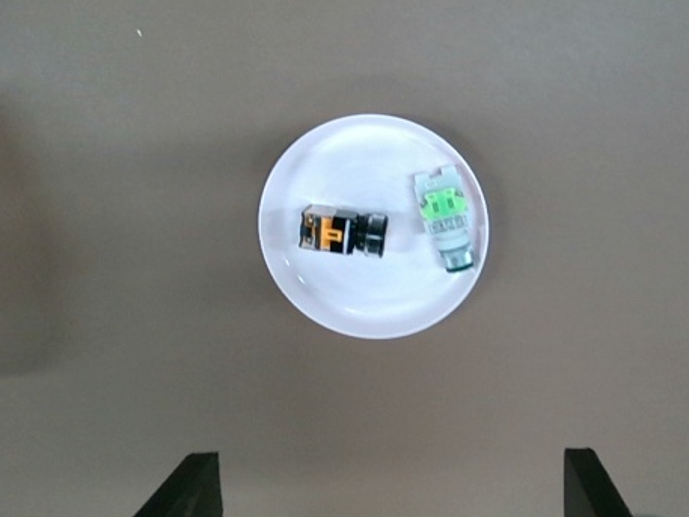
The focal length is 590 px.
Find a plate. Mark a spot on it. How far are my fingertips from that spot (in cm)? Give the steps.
Where the fingertips would meet: pixel (391, 460), depth ≈ 16.4 cm
Plate: pixel (358, 162), depth ≈ 46.7 cm
Forward = object depth − fingertip depth = 46.7 − 16.4 = 30.3 cm
Right of the fingertips ≈ -4.7 cm
Down from the fingertips ≈ -12.9 cm
Distance = √(forward² + right² + down²) = √(30.3² + (-4.7)² + (-12.9)²) = 33.3 cm
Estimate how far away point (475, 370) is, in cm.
51.6
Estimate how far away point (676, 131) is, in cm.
45.8
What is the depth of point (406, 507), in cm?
55.5
